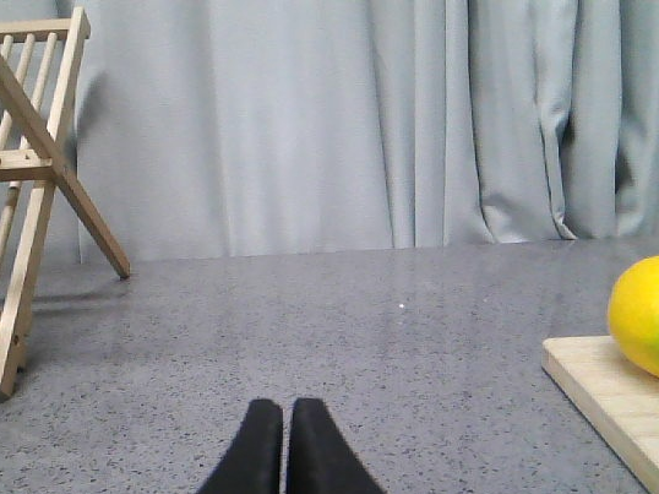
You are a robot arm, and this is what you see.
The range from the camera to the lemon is 31.2 centimetres.
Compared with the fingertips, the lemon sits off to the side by 18.9 centimetres right.
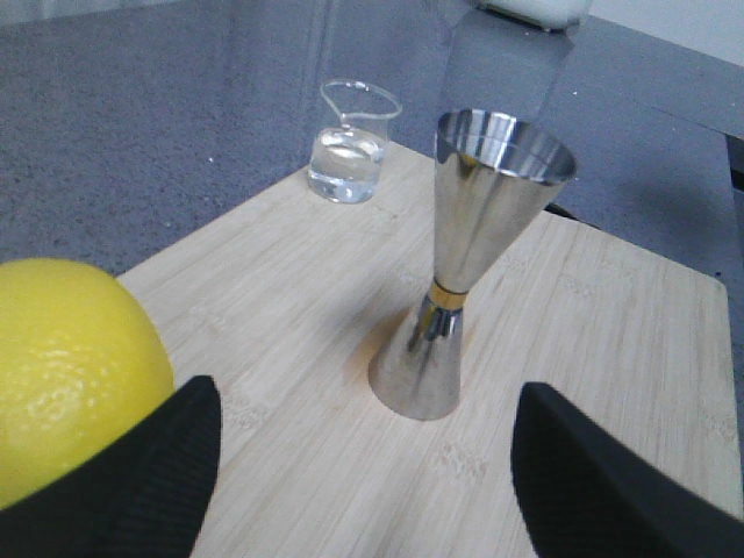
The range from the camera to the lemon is 15.0 centimetres.
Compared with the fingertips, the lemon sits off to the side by 7.9 centimetres left.
